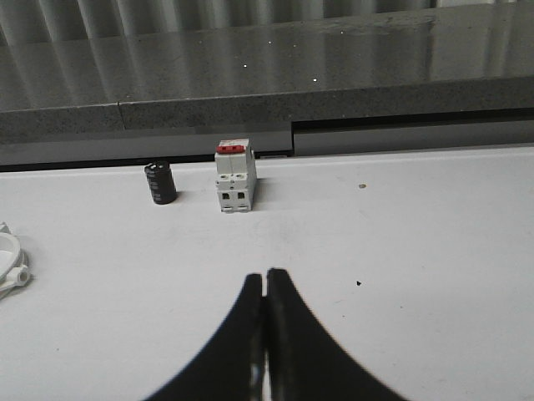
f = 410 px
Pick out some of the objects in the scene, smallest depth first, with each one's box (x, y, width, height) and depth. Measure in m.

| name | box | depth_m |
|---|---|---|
| white plastic object | [215, 139, 42, 73] | 0.456 |
| black cylinder | [144, 160, 33, 45] | 0.480 |

